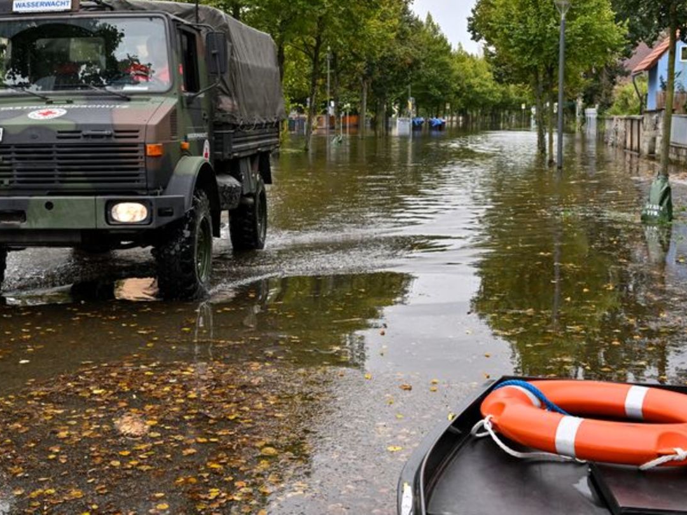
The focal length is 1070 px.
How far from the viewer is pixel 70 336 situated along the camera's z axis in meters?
8.26

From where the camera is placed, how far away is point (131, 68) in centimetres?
964

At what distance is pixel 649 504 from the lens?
11.0ft

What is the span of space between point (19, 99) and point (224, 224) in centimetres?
755

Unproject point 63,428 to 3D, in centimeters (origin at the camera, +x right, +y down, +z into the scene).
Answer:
(-154, 94, 582)

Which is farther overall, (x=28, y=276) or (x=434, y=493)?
(x=28, y=276)

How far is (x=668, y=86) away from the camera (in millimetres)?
19698

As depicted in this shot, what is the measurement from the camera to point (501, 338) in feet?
27.0

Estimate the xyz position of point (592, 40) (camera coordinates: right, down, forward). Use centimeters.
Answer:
(824, -719, 3563)

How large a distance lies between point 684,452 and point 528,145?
5154cm

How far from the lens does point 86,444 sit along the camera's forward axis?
18.2 feet

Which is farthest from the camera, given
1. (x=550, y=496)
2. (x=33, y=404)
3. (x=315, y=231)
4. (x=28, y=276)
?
(x=315, y=231)

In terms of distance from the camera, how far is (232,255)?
43.3ft

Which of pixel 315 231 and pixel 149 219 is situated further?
pixel 315 231

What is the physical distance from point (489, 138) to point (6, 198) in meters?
60.6

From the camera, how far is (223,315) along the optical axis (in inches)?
358

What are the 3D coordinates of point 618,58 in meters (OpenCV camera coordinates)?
(19.60, -14.22, 76.82)

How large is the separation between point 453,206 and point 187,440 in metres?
14.3

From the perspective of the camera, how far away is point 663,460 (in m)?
3.52

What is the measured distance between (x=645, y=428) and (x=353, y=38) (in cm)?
4680

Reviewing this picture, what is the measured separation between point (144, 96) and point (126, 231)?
4.30 ft

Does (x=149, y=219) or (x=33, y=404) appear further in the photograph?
(x=149, y=219)

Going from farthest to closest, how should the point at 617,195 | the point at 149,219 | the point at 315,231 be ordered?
the point at 617,195
the point at 315,231
the point at 149,219
